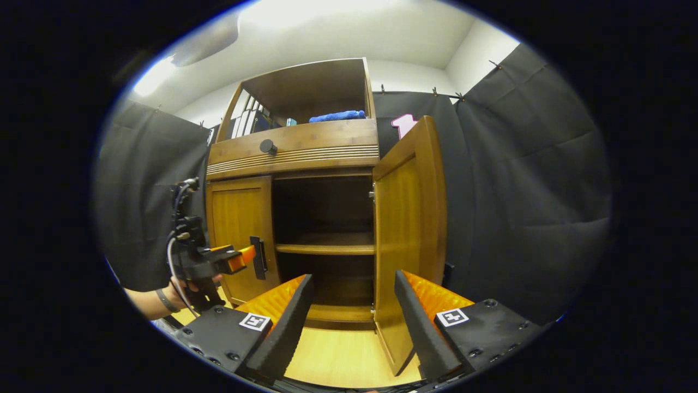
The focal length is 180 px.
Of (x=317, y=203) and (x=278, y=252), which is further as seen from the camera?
(x=317, y=203)

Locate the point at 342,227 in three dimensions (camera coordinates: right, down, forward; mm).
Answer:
(-41, 160, 917)

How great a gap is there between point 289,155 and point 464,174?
103.5 cm

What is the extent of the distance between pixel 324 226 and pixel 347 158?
1.895 ft

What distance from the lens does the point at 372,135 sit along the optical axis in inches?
17.63

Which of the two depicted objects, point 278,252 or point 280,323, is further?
point 278,252

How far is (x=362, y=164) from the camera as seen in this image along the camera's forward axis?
0.443 metres

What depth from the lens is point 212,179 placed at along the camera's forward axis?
0.443 metres

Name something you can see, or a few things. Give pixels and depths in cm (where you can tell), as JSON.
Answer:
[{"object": "inner shelf", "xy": [324, 248], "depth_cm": 49.6}, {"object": "light wooden floor", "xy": [338, 355]}, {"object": "blue cloth", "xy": [338, 115], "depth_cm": 49.4}]

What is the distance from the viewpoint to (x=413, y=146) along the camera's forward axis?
189 mm

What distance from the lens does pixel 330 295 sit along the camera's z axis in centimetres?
75.9

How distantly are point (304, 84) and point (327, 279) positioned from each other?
1.229m

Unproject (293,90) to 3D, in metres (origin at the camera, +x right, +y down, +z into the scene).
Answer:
(-0.297, -0.650, 0.710)

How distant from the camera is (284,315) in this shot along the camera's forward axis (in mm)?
74

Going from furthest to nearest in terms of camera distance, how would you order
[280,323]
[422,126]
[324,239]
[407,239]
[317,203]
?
[317,203]
[324,239]
[407,239]
[422,126]
[280,323]

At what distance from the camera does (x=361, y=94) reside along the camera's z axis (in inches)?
30.40

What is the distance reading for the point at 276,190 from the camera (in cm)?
49.6

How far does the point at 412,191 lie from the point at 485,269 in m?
1.095
